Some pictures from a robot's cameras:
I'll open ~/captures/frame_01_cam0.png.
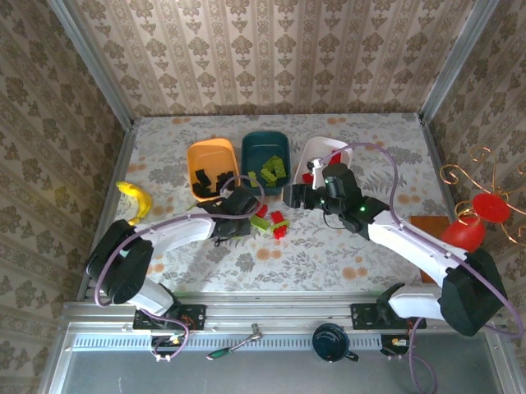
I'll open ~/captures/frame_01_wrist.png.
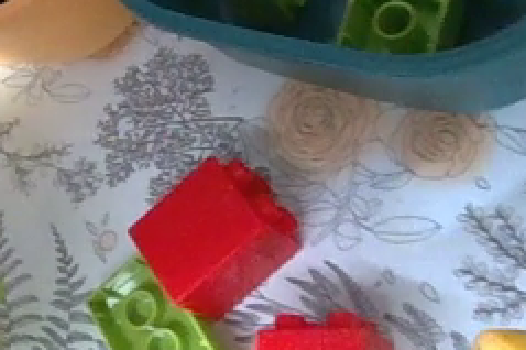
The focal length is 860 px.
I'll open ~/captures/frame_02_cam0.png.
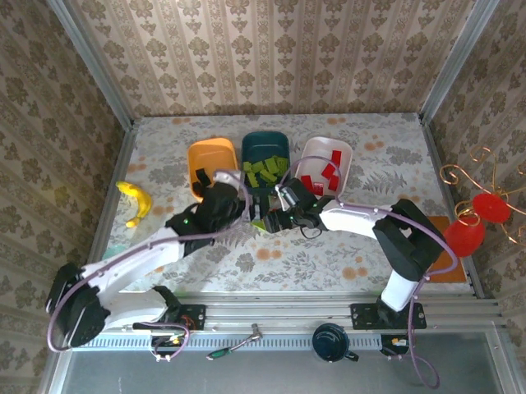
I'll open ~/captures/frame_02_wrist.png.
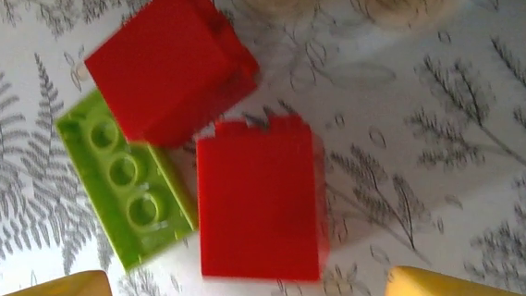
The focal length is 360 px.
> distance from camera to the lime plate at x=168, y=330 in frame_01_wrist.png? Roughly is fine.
The camera is separated from the lime plate at x=168, y=330 in frame_01_wrist.png by 28cm.
